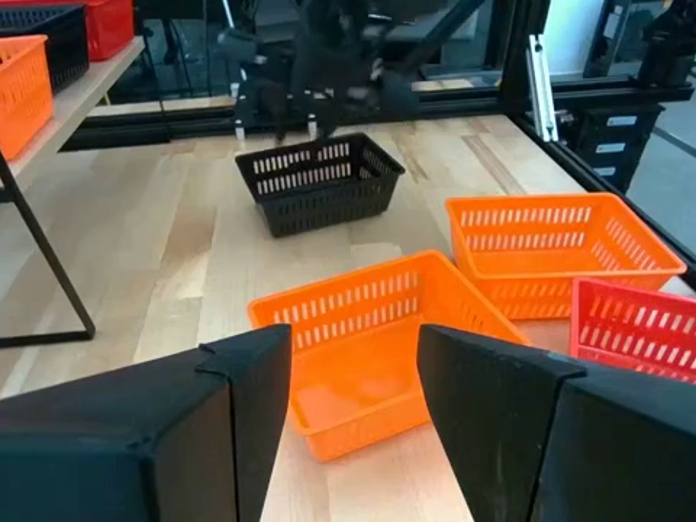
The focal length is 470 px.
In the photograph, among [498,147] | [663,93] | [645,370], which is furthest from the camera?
[663,93]

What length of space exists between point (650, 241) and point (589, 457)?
0.39 meters

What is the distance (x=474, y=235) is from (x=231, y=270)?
23.8 cm

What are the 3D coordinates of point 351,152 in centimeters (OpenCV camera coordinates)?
(0.3, -12.4, 54.1)

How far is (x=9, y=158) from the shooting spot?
0.30 metres

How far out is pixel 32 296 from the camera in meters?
0.42

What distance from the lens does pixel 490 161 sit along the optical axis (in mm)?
611

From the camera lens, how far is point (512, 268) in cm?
45.5

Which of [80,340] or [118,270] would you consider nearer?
[80,340]

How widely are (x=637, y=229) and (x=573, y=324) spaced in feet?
0.45

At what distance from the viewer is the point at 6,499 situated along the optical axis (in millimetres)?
35

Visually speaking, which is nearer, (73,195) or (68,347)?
(68,347)

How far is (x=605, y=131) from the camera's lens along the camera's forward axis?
74.6 cm

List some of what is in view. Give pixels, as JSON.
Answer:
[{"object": "black basket", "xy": [318, 180]}]

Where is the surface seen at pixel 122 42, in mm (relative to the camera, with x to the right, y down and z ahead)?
(-280, -271, 562)

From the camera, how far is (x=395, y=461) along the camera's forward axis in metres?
0.30

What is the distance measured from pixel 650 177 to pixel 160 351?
2137 mm

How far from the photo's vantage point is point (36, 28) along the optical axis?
0.39 m
